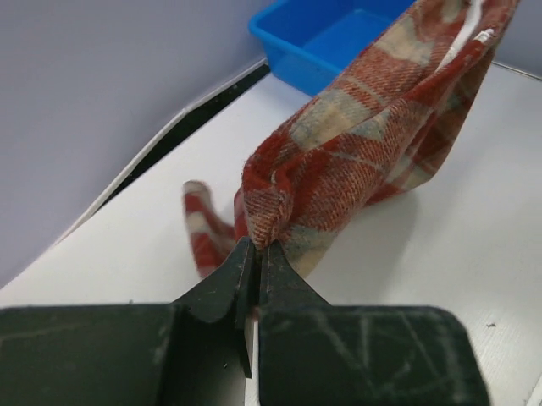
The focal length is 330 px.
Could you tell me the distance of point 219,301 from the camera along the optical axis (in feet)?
0.255

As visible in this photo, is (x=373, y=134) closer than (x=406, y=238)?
Yes

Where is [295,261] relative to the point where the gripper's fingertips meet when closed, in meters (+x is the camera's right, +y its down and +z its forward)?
(0.017, 0.012, 0.008)

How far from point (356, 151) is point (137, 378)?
14.8 cm

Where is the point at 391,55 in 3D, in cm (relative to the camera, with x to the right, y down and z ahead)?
(7.1, -8.8, 19.7)

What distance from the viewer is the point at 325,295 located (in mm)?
496

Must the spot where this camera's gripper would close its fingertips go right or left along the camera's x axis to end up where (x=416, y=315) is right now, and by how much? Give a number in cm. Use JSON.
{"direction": "right", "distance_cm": 2.0}

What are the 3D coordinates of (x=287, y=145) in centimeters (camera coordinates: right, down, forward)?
(0.7, -2.7, 15.8)

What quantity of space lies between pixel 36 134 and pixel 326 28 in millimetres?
718

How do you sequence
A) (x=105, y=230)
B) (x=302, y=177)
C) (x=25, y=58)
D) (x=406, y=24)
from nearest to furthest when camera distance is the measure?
1. (x=302, y=177)
2. (x=406, y=24)
3. (x=25, y=58)
4. (x=105, y=230)

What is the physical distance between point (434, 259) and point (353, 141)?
0.423 meters

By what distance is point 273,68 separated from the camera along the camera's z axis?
76.1 cm

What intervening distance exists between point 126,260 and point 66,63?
0.331 metres

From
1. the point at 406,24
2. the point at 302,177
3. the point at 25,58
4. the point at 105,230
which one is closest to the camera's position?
the point at 302,177

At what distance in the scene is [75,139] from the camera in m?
0.594

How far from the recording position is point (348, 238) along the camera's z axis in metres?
0.543

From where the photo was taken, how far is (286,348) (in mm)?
31

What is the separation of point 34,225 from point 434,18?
2.281ft

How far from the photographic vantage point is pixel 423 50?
0.198 meters

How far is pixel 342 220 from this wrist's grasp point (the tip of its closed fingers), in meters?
0.043

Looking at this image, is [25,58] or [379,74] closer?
[379,74]

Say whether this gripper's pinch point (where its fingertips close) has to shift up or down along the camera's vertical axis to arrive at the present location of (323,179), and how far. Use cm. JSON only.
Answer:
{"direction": "up", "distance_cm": 2.7}

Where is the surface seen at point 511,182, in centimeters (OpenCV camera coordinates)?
(41.5, -3.5, 56.8)

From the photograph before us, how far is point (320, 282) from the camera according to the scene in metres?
0.508

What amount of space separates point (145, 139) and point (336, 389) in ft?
2.469

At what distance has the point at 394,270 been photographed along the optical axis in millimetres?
506

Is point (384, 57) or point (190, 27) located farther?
point (190, 27)
